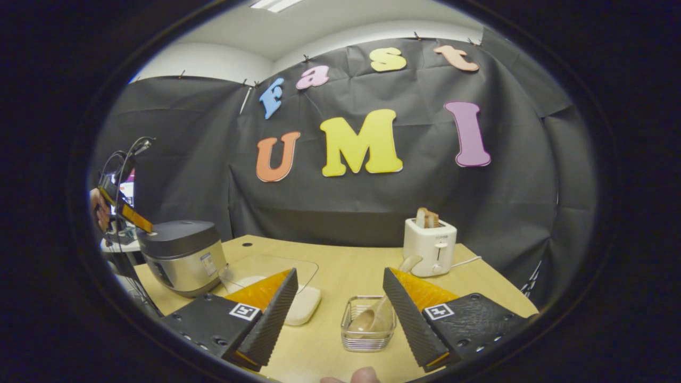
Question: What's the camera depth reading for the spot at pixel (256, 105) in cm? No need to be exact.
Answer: 102 centimetres

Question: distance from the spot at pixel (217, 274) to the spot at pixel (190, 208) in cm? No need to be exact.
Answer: 88 centimetres

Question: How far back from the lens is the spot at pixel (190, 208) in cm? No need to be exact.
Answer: 85 centimetres

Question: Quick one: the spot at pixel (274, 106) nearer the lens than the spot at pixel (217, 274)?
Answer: No

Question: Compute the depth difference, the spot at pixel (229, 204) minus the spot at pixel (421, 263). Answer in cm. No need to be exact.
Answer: 71 centimetres

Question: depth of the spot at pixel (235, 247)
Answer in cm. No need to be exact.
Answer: 74 centimetres

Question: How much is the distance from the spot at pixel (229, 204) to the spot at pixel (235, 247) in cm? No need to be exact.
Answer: 55 centimetres

